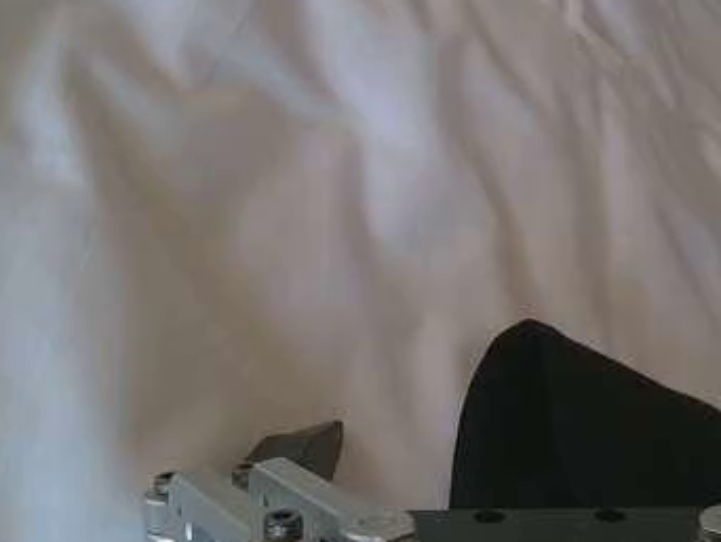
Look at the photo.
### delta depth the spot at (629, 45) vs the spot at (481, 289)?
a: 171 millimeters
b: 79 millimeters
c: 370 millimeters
a

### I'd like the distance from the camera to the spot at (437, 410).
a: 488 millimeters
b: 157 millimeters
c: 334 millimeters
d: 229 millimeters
d

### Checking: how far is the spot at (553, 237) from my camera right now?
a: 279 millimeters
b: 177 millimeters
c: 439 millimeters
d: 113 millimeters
a

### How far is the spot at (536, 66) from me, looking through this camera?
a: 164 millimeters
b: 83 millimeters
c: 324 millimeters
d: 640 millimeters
c

